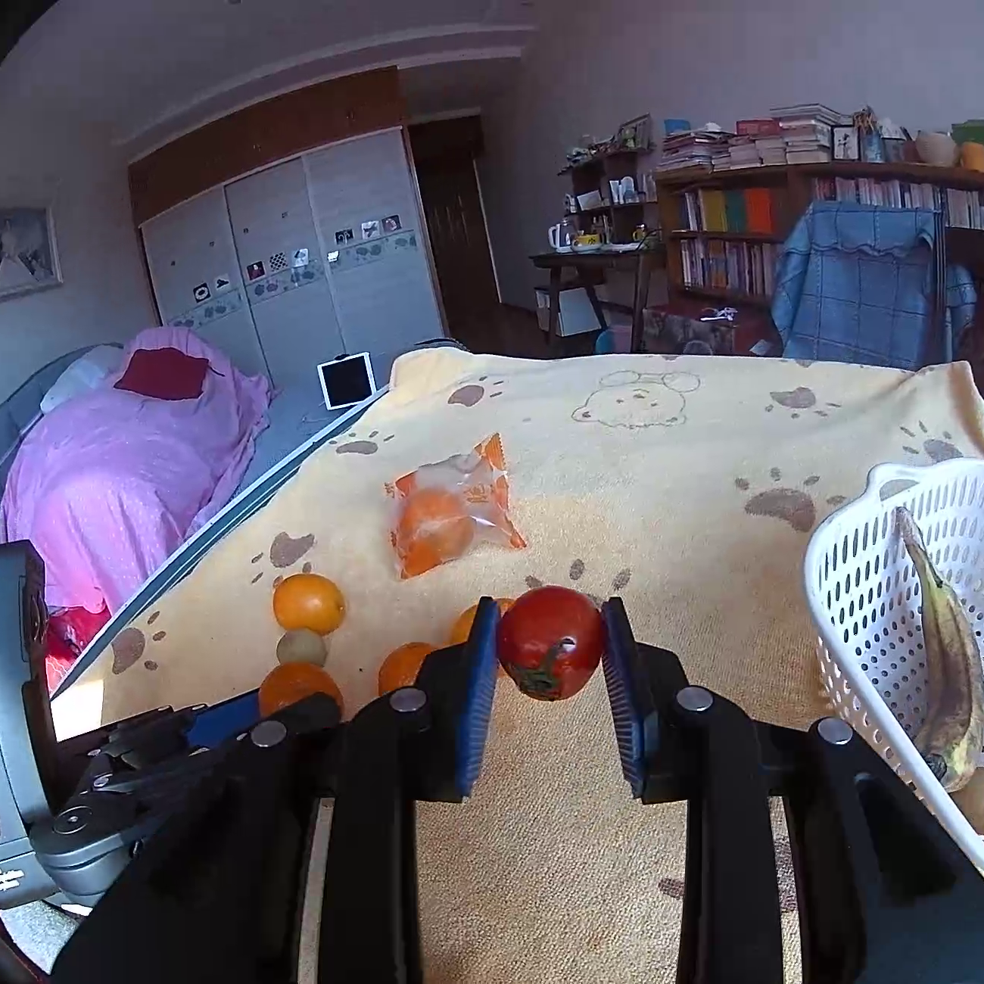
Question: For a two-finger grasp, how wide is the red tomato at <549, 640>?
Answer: Roughly 2.8 centimeters.

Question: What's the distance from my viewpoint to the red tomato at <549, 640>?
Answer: Roughly 11.1 centimeters.

